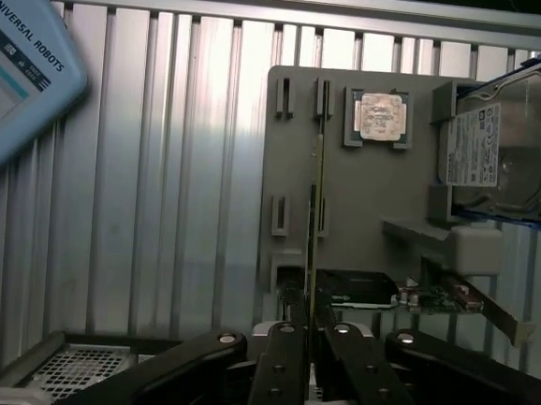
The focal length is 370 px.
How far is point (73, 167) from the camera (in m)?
0.344
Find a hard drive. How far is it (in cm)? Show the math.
Position in the image: (512, 147)
Edge pixels: (511, 73), (511, 221)
Size in pixels = 221 - 73 = 148 px
True size ~ 10.4 cm
Distance = focal length * true size / size in pixels = 370 * 10.4 / 148 = 26.0 cm
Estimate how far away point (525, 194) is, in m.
0.236
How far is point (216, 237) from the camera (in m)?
0.353
